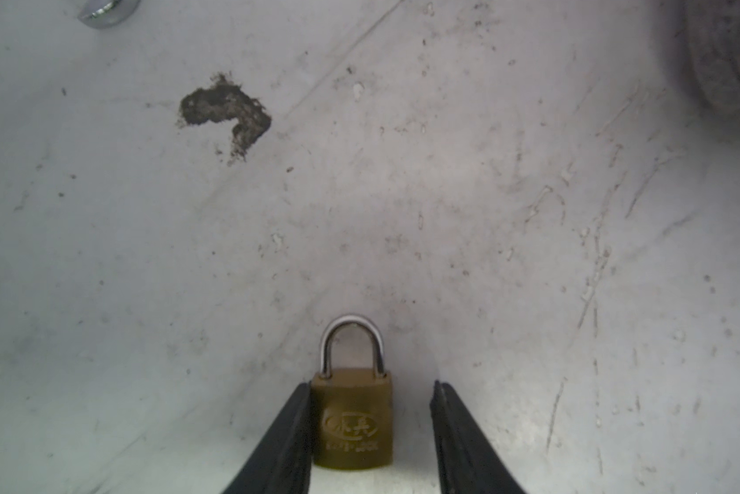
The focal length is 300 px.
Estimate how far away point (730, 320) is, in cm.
9.1
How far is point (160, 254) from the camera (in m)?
0.103
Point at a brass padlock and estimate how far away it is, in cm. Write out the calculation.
Pixel: (351, 392)
Edge pixels: (312, 392), (392, 391)
Size in the image = sqrt((392 - 312)**2 + (392 - 391)**2) = 80 px
Physical size ~ 2.4 cm
Depth = focal length * physical size / size in the image = 300 * 2.4 / 80 = 9.0 cm
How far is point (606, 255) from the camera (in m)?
0.093
